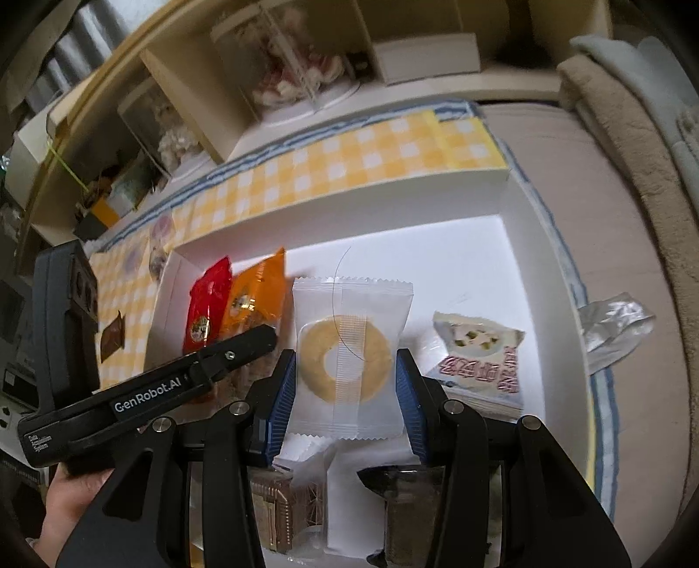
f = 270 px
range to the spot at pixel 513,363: 12.4 centimetres
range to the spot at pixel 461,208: 18.4 centimetres
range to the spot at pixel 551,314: 12.5 centimetres
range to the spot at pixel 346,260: 21.0 centimetres
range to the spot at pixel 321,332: 10.5 centimetres
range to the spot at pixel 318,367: 10.4 centimetres
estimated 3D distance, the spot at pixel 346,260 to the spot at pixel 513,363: 14.1 centimetres
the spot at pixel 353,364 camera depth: 10.3 centimetres
